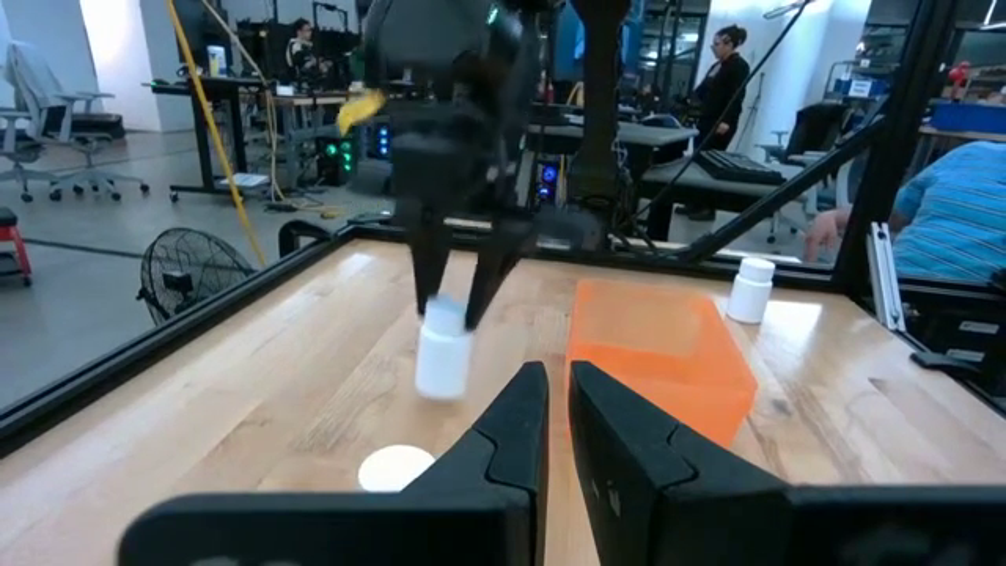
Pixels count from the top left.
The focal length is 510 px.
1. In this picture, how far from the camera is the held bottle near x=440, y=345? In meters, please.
0.377 m.
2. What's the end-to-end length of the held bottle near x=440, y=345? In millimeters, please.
I'd say 81 mm.
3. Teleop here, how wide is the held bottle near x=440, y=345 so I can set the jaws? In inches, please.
1.5 in, roughly.
